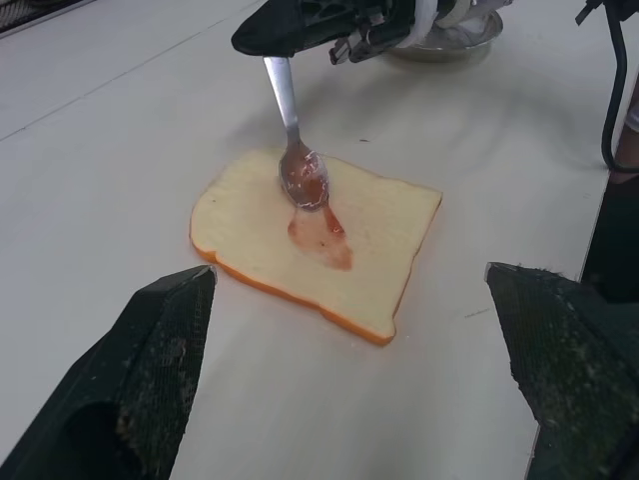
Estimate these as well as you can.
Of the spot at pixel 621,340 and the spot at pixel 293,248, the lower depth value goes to the spot at pixel 621,340.
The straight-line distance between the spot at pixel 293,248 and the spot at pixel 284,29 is 11.8 cm.
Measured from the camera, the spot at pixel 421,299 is 21.1 cm away.
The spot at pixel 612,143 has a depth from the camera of 30.3 cm.
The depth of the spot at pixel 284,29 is 20.9 cm.
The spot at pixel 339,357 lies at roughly 19.0 cm from the camera.
